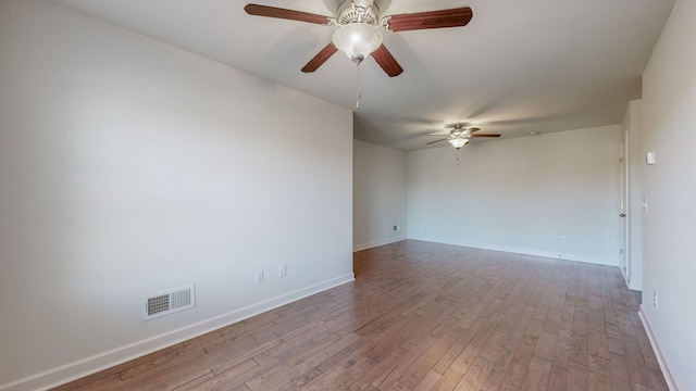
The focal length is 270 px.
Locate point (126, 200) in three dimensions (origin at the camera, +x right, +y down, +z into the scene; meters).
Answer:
(-1.74, 0.04, 2.09)

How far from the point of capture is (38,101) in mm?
1767

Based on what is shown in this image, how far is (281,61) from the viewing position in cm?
254

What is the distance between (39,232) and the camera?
1767 millimetres

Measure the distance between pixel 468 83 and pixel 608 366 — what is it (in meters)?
2.80

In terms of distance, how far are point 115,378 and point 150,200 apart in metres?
1.31

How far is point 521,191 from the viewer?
19.0ft

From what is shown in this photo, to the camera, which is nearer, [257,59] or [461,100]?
[257,59]

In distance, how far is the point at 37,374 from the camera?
5.78ft

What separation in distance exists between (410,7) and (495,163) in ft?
17.4

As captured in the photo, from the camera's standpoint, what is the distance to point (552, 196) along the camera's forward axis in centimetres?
541

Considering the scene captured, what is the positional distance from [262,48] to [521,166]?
226 inches

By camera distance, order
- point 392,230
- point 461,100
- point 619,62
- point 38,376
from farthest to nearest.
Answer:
1. point 392,230
2. point 461,100
3. point 619,62
4. point 38,376

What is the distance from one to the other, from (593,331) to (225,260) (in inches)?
143

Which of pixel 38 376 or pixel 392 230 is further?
pixel 392 230

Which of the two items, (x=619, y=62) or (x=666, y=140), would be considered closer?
(x=666, y=140)

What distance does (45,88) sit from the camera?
1786 millimetres

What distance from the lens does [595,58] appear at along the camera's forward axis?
241 centimetres

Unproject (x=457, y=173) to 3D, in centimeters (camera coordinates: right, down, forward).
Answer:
(274, -56, 665)

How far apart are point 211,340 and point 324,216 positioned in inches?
72.3

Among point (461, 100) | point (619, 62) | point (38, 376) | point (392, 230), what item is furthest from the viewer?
point (392, 230)

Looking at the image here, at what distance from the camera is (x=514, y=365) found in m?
2.04

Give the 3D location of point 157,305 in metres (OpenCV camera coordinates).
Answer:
(-1.61, 0.93, 2.24)
